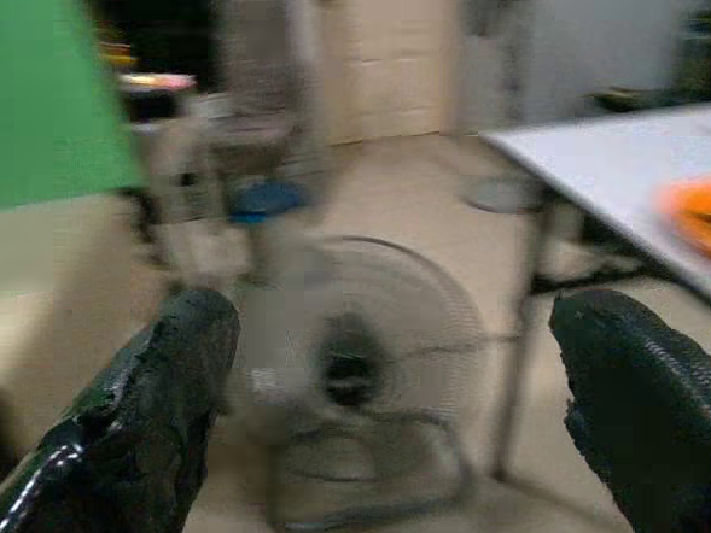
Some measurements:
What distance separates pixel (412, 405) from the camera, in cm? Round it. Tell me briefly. Pixel (412, 405) has a depth from the camera of 87 centimeters.
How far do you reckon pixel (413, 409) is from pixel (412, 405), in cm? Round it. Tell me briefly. A straight line from pixel (413, 409) to pixel (412, 405) would be 1 centimeter long.
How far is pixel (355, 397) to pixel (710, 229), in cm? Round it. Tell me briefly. Going straight from pixel (355, 397) to pixel (710, 229) covers 62 centimeters.
